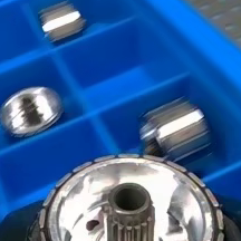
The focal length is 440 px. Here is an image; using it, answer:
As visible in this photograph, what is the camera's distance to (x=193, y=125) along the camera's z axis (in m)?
0.195

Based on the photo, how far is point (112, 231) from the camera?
8.3 cm

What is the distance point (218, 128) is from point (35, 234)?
0.433ft

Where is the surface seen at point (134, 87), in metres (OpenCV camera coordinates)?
(0.008, -0.018, 0.256)

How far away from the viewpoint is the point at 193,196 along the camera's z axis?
9.1cm

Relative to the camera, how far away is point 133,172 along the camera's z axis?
0.323 ft

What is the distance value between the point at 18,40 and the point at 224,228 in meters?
0.219

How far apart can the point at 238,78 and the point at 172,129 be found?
3.4cm

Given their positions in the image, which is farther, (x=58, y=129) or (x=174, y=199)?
(x=58, y=129)

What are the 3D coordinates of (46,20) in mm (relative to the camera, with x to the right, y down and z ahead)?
(-43, -58, 258)

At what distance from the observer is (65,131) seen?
0.198 m

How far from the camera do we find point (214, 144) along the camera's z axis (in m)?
0.203

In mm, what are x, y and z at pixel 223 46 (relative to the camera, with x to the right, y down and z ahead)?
(45, -32, 200)

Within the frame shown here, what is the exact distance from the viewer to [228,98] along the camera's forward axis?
190 mm

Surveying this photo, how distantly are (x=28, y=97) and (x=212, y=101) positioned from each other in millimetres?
92

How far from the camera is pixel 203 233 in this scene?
8.6 cm

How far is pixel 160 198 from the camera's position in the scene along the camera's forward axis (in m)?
0.094

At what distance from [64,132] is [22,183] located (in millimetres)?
33
